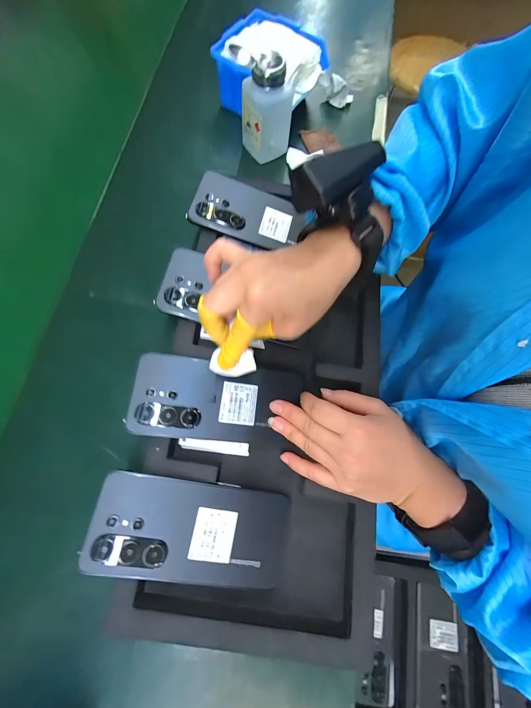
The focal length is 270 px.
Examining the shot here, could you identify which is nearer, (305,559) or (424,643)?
(305,559)

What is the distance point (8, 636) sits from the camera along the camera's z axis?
0.231 m

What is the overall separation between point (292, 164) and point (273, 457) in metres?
0.431

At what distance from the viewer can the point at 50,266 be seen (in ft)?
6.643

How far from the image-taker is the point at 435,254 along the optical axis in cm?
24.1

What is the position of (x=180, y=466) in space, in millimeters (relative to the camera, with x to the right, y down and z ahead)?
(-80, 105, 250)

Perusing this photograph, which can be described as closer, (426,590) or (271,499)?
(271,499)

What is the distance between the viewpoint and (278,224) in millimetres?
334

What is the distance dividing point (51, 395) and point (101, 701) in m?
0.273

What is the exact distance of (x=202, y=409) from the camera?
0.849ft

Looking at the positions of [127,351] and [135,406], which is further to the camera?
[127,351]

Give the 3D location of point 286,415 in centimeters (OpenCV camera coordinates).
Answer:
(2.1, 6.1, 26.3)

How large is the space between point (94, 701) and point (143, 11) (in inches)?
57.77

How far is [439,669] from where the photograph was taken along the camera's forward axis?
41.2 cm

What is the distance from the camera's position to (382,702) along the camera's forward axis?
0.398 meters

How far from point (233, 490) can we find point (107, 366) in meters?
0.198

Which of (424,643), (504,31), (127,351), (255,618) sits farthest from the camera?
(504,31)

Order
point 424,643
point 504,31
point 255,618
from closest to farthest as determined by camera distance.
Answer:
1. point 255,618
2. point 424,643
3. point 504,31

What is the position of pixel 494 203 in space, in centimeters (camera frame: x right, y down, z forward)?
(17.3, -11.4, 20.0)

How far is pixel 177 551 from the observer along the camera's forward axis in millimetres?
226

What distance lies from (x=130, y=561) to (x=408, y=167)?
37.9cm

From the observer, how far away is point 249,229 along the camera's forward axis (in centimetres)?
32.4
